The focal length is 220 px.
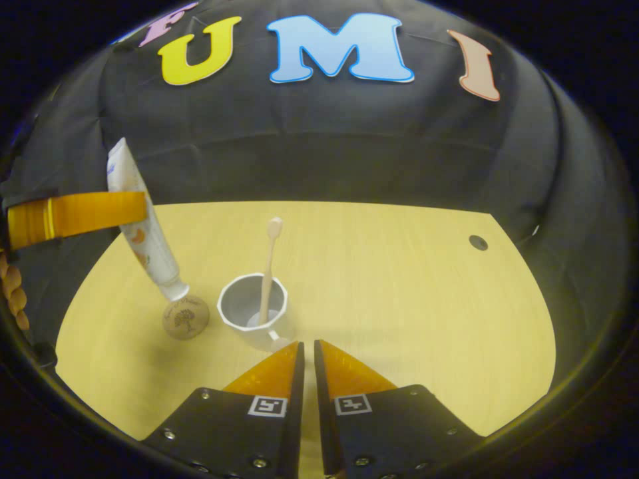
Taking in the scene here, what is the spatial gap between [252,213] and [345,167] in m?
0.266

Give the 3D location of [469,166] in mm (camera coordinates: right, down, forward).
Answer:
(419, -231, 454)

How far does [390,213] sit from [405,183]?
110mm

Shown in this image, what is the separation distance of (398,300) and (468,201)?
466 millimetres

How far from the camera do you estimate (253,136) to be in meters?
0.473

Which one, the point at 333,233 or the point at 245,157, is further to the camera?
the point at 245,157

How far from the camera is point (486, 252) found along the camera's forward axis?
383 mm

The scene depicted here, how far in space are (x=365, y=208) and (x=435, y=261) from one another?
0.753 ft

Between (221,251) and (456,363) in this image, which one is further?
(221,251)

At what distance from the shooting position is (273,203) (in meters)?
0.551

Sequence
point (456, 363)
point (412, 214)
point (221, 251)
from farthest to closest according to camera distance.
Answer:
point (412, 214) > point (221, 251) > point (456, 363)

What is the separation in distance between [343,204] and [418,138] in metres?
0.278

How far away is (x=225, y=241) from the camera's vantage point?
42.6 centimetres

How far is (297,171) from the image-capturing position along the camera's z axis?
53.1 centimetres

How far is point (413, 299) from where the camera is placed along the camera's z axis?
0.306m

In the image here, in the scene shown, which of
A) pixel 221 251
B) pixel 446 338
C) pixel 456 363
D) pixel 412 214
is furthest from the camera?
pixel 412 214

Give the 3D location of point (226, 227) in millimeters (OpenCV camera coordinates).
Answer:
(-216, -32, 465)

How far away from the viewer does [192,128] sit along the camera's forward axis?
0.454 meters

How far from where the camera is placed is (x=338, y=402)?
2.56 inches

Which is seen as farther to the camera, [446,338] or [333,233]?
[333,233]

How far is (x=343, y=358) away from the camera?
4.50 inches

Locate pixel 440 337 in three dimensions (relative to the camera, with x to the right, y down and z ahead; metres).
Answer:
(0.181, 0.161, 0.246)

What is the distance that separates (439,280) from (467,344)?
144mm
